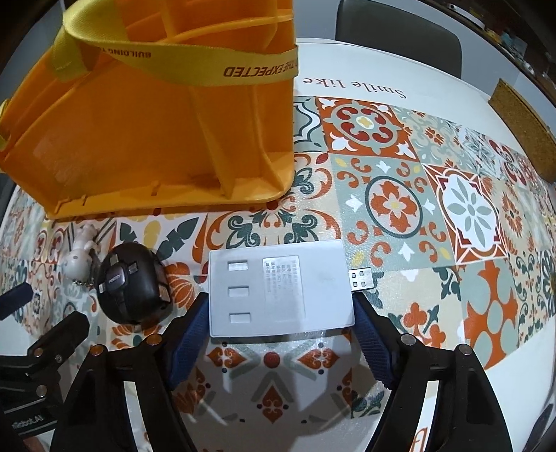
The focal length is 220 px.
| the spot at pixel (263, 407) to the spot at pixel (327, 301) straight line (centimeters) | 7 |
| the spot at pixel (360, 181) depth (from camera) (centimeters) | 16 |
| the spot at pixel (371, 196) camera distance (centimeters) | 15 |
